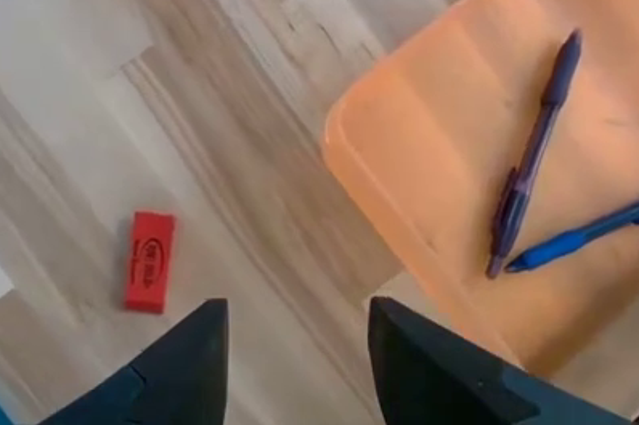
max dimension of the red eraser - 2 inches.
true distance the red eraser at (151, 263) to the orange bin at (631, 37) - 11 inches.
